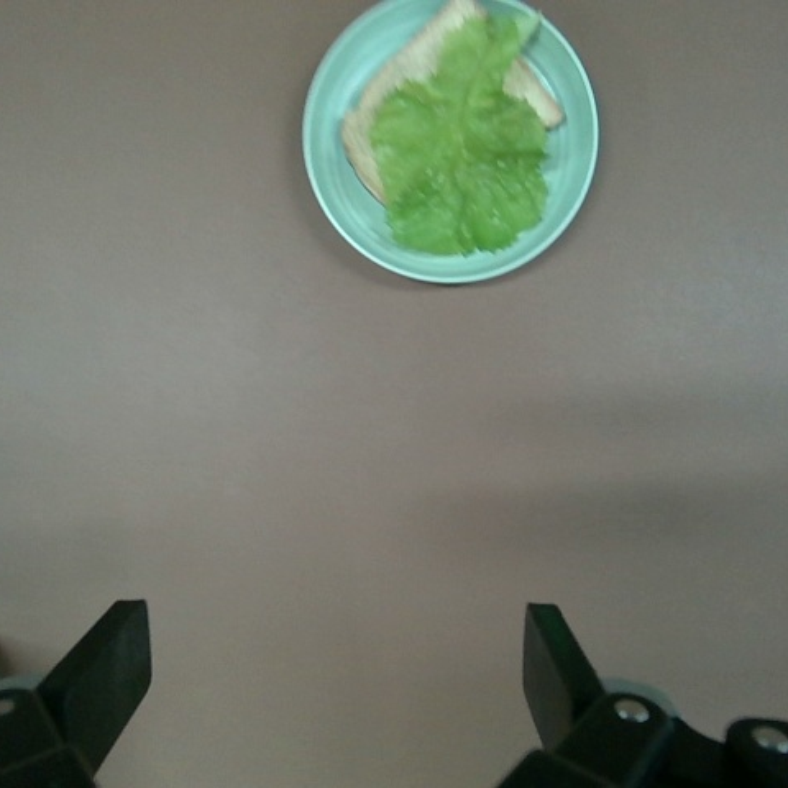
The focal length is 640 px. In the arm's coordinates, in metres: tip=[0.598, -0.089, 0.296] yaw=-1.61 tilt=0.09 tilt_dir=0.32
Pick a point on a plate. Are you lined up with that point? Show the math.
Plate: at (573, 160)
Going straight down, the gripper lands at: (375, 483)
Error right in the image ≈ 0.140 m
Error up in the image ≈ 0.222 m
Image right, in the arm's axes = (cos(yaw), sin(yaw)) = (cos(-1.61), sin(-1.61)) = (-0.039, -0.999)
Image up, in the arm's axes = (-sin(yaw), cos(yaw)) = (0.999, -0.039)
Move = error right × image right + error up × image up = 0.140 × (-0.039, -0.999) + 0.222 × (0.999, -0.039) = (0.216, -0.149) m
Target = tip + move = (0.598, -0.089) + (0.216, -0.149) = (0.814, -0.238) m
Distance to move = √(0.216² + (-0.149)²) = 0.262 m
Lined up (within 0.02 m)? 0.262 ≥ 0.02, so no
